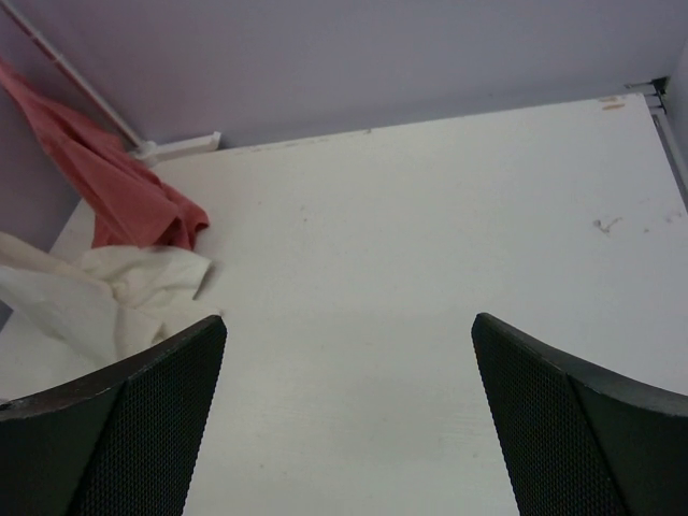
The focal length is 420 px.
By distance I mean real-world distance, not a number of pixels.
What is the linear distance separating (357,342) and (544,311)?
0.236 m

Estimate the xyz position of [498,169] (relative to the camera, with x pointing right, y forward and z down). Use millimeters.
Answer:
(225, 652, -147)

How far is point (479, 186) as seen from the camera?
643 mm

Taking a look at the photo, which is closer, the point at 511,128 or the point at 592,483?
the point at 592,483

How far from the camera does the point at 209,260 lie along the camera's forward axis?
68.2cm

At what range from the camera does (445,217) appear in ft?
2.063

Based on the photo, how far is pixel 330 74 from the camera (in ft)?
2.458

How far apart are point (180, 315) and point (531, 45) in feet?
2.296

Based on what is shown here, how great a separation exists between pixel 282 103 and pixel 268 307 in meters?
0.419

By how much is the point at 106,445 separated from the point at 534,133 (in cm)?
72.2

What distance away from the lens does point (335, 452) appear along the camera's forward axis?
19.25 inches

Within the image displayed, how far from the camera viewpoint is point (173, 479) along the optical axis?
108 millimetres

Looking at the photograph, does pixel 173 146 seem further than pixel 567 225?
Yes

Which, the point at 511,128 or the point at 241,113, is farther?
the point at 241,113

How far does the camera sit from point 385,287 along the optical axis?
59.2 cm

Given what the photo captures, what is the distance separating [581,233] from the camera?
0.553m

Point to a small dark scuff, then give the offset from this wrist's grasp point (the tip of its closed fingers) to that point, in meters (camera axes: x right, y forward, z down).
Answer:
(608,226), offset (0.336, 0.398, -0.068)

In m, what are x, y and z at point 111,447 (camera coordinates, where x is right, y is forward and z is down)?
(-0.047, 0.081, 0.036)
